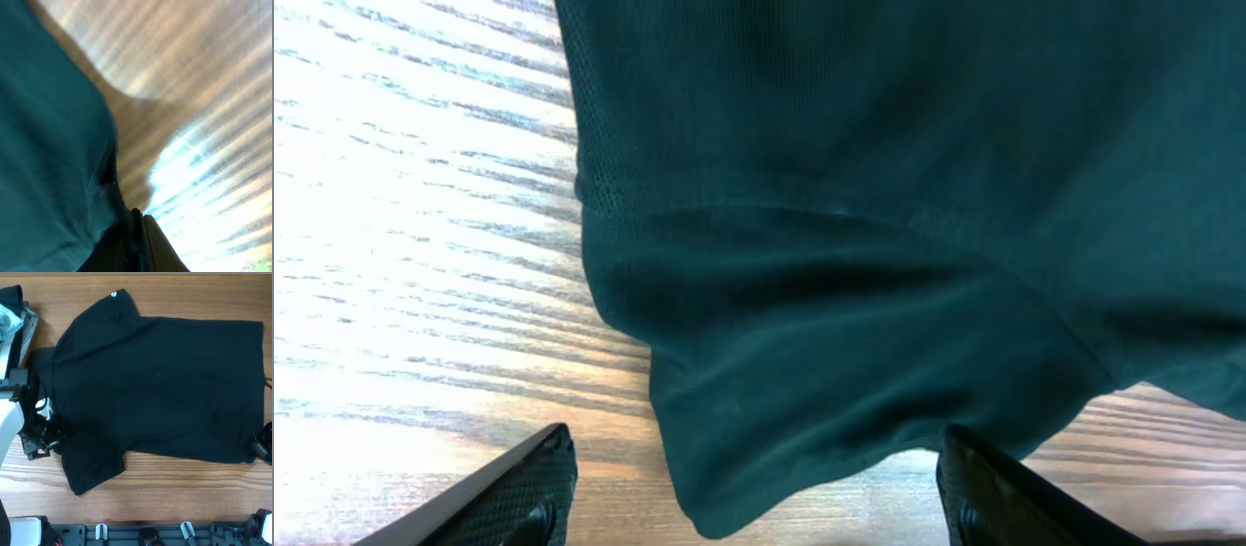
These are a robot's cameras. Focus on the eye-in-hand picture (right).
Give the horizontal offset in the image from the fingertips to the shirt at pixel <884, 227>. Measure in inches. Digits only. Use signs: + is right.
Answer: +1.4
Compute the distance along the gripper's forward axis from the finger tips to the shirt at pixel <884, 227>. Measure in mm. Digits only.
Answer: 59
